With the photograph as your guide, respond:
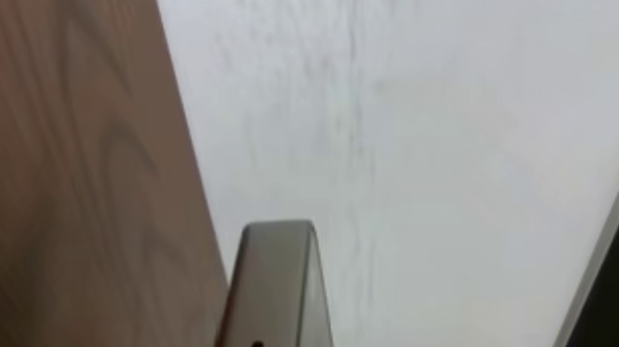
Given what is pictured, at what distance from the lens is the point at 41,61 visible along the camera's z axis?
348 mm

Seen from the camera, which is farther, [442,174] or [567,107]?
[442,174]

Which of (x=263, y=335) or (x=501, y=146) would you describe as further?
(x=501, y=146)

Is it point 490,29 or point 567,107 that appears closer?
point 490,29

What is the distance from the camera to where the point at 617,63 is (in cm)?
43.1

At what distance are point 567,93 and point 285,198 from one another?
0.249 metres

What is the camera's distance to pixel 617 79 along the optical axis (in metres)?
0.439

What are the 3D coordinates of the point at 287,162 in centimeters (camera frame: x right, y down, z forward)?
(-1.8, -0.8, 54.5)

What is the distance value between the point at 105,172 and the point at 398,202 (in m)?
0.244

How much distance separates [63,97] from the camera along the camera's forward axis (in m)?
0.372

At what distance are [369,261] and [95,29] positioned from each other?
0.333 metres

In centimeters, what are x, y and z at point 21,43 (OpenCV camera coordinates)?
(-14.1, -6.3, 33.0)

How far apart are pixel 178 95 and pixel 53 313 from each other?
7.97 inches

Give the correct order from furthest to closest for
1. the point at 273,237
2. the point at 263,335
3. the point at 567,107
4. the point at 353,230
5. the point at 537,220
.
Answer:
1. the point at 353,230
2. the point at 537,220
3. the point at 567,107
4. the point at 273,237
5. the point at 263,335

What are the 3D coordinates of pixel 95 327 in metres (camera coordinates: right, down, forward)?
(-0.142, 0.103, 0.436)

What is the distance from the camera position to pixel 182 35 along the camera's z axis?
478 millimetres

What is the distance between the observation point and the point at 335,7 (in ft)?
1.428

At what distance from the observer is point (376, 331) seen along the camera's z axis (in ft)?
2.307

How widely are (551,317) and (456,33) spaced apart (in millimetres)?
344

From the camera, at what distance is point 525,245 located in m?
0.567

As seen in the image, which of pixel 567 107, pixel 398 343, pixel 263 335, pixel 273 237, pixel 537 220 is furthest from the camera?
pixel 398 343

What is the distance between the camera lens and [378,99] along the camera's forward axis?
0.482 meters

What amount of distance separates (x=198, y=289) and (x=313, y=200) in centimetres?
14.7
